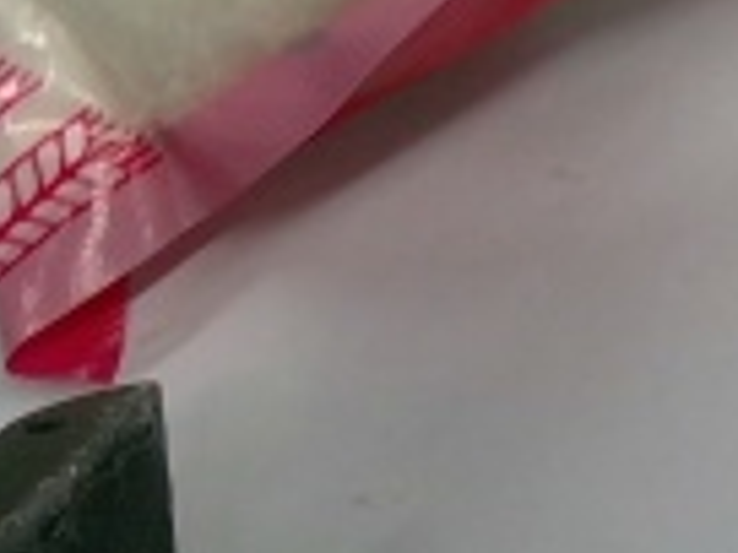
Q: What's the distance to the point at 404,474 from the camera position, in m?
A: 0.132 meters
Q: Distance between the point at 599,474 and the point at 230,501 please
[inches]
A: 1.6 inches
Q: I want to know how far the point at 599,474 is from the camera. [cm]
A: 12.9 centimeters
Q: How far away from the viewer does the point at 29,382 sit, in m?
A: 0.142 meters
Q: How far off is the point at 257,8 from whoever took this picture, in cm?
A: 12.6 centimeters
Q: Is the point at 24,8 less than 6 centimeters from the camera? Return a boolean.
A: false
